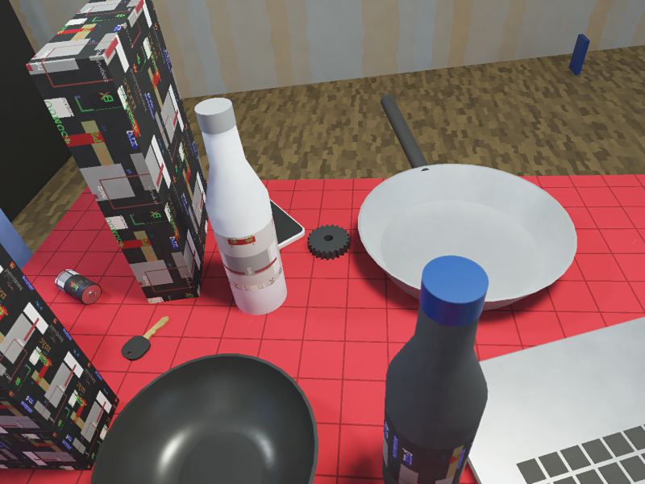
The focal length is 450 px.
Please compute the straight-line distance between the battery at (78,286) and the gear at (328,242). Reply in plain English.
Just about 294 mm.
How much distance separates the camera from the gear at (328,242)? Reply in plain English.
The gear at (328,242) sits about 555 mm away.
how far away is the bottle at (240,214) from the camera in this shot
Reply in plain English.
Maybe 402 mm.
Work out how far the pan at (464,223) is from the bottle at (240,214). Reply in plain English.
approx 309 mm
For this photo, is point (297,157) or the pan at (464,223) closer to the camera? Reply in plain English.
The nearer one is the pan at (464,223).
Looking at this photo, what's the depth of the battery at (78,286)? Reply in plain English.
Around 513 mm.
